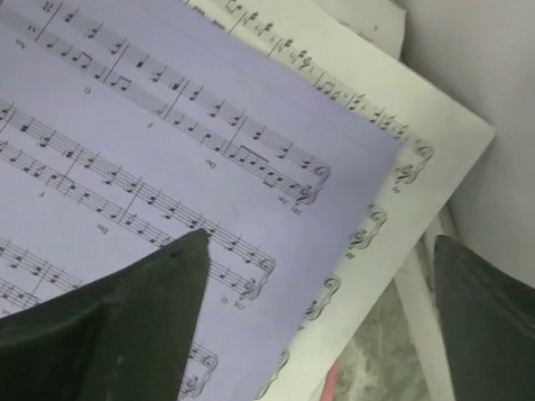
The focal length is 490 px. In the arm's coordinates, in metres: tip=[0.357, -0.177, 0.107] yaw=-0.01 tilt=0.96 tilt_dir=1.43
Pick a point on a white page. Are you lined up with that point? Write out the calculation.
White page: at (43, 162)
Where the gripper would land if lowered vertically: (292, 234)
Offset right in the picture ~ -0.114 m
Offset up in the picture ~ 0.033 m
Picture right, in the arm's axes = (cos(yaw), sin(yaw)) = (cos(-0.01), sin(-0.01)) = (1.000, -0.010)
Picture up, in the arm's axes = (-sin(yaw), cos(yaw)) = (0.010, 1.000)
Move = offset right * picture right + offset up * picture up = -0.114 * (1.000, -0.010) + 0.033 * (0.010, 1.000) = (-0.114, 0.034) m
Target = tip + move = (0.357, -0.177) + (-0.114, 0.034) = (0.243, -0.143) m
Distance to move = sqrt((-0.114)**2 + 0.034**2) = 0.119 m
Lined up (within 0.02 m)? 0.119 >= 0.02, so no
